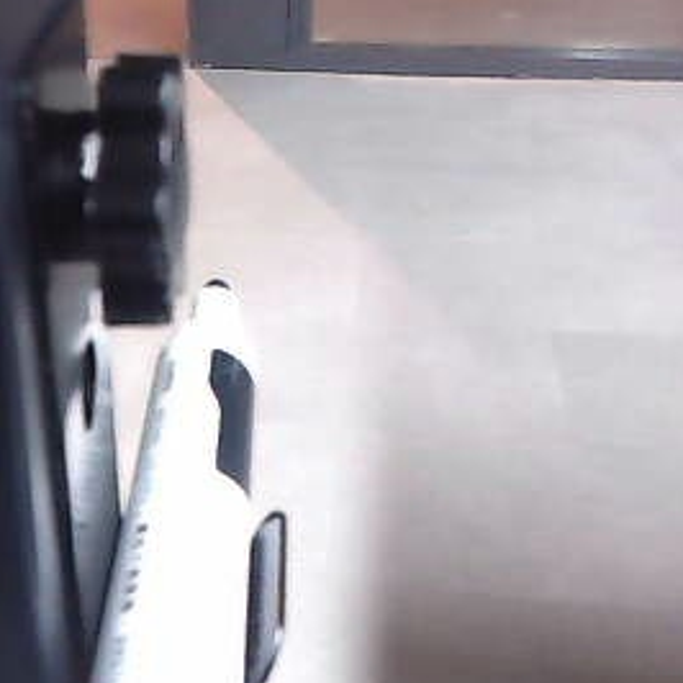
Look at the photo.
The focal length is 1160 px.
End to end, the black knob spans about 23 millimeters.
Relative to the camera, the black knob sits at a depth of 97 millimeters.
